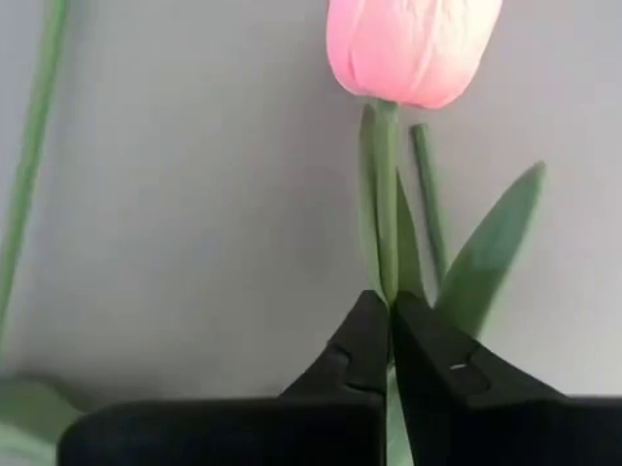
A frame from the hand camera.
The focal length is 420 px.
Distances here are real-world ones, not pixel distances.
Any idea how far the point at (123, 87) is from the point at (605, 300)? 17 cm
Which is the more faraway one, the point at (430, 410) or the point at (285, 280)? The point at (285, 280)
Find the depth of the point at (172, 332). 14 cm
Camera distance of the point at (157, 97)? 13 cm
Where along the depth axis is the point at (123, 87), counting from the camera? 13 cm
How much distance separates the camera from the point at (605, 300)? 14 cm
Is the point at (550, 282) at less than 7 cm from the camera? No
